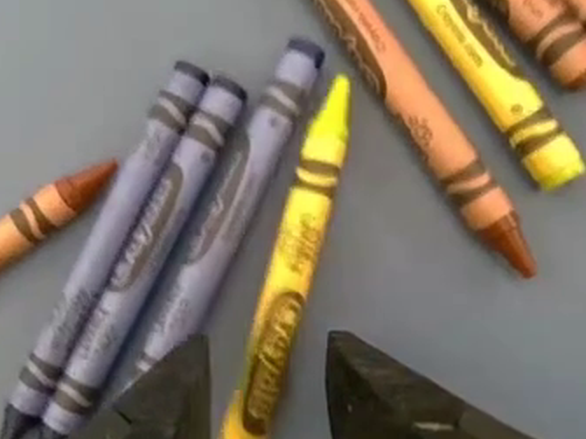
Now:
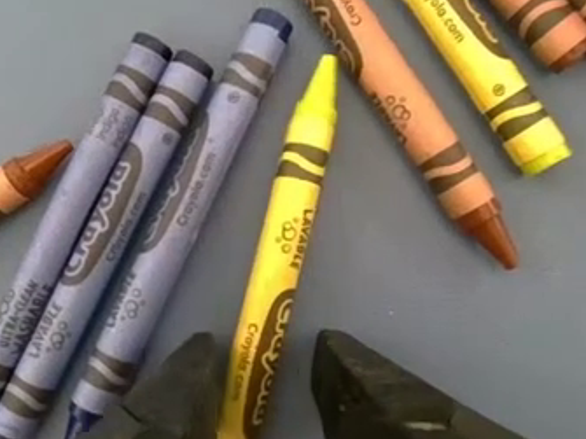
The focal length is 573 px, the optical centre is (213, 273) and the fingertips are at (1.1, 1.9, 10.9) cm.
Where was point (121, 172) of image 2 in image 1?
[163, 188]
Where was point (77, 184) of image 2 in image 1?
[122, 200]
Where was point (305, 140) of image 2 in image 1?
[317, 156]
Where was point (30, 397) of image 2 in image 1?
[79, 395]
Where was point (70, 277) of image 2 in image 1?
[117, 284]
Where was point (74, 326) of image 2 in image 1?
[120, 329]
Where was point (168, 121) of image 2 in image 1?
[206, 141]
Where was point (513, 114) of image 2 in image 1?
[531, 132]
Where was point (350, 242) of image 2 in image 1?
[368, 251]
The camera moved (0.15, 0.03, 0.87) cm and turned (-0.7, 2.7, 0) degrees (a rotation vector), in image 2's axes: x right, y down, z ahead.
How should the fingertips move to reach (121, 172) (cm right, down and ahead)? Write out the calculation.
Same point in image 1: (163, 188)
Lens distortion: small
With the camera's turn undone = (163, 188) rotated by (0.7, -2.7, 0) degrees = (136, 180)
Disparity in x = 136 - 121 = 15 px
Pixels from centre = 136 - 213 = -77 px
Depth = (focal length * move right - pixels from centre * move ahead) / disparity = (573 * 0.15 - (-77) * 0.87) / 15 = (85.95 - (-66.99)) / 15 = 152.94 / 15 = 10.2 cm
Right of the camera = (x - centre x) * depth / focal length = (121 - 213) * 10.2 / 573 = -1.6 cm
Down from the camera = (y - centre y) * depth / focal length = (172 - 273) * 10.2 / 573 = -1.8 cm
Offset = (right, down, depth) - fingertips = (-1.6, -1.8, 10.2) - (1.1, 1.9, 10.9) = (-2.7, -3.7, -0.7) cm
Would the fingertips close on that exact spot? no
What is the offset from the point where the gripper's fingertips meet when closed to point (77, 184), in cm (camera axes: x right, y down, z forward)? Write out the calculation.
Same point in image 1: (122, 200)
Lens distortion: small
With the camera's turn undone = (122, 200) rotated by (0.7, -2.7, 0) degrees = (94, 192)
Disparity in x = 94 - 77 = 17 px
Pixels from centre = 94 - 213 = -119 px
Depth = (focal length * move right - pixels from centre * move ahead) / disparity = (573 * 0.15 - (-119) * 0.87) / 17 = (85.95 - (-103.53)) / 17 = 189.48 / 17 = 11.1 cm
Right of the camera = (x - centre x) * depth / focal length = (77 - 213) * 11.1 / 573 = -2.6 cm
Down from the camera = (y - centre y) * depth / focal length = (184 - 273) * 11.1 / 573 = -1.7 cm
Offset = (right, down, depth) - fingertips = (-2.6, -1.7, 11.1) - (1.1, 1.9, 10.9) = (-3.7, -3.6, 0.2) cm
Would the fingertips close on that exact spot? no
